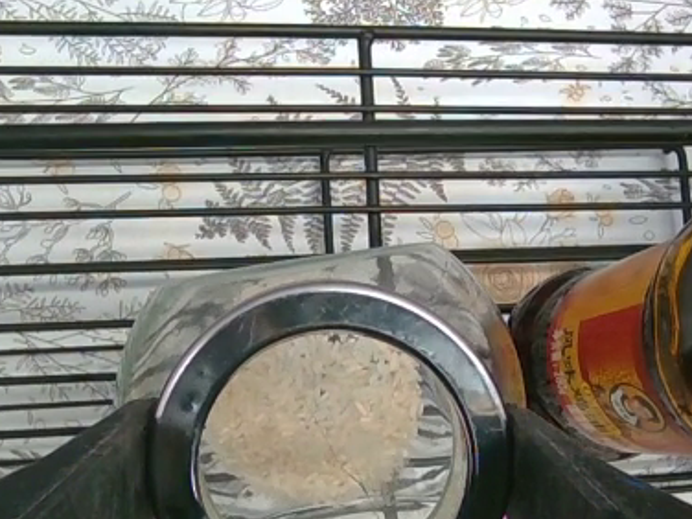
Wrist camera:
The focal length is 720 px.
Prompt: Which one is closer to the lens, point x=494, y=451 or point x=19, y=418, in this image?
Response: Point x=494, y=451.

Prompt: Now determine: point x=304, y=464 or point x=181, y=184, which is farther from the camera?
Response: Point x=181, y=184.

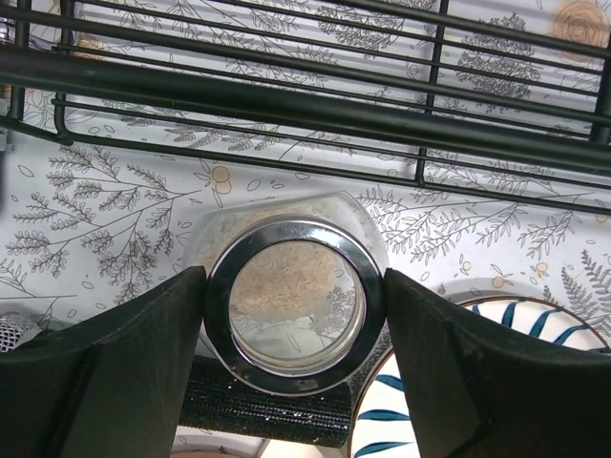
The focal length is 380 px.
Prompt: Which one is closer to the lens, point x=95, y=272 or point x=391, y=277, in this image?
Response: Point x=391, y=277.

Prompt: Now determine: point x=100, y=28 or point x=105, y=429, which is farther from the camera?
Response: Point x=100, y=28.

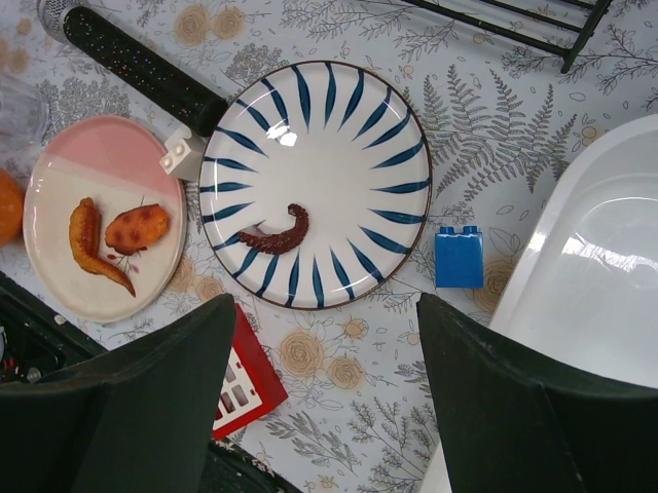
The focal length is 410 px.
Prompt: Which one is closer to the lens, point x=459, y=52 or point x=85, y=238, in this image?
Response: Point x=459, y=52.

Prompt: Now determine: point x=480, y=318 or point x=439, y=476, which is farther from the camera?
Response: Point x=480, y=318.

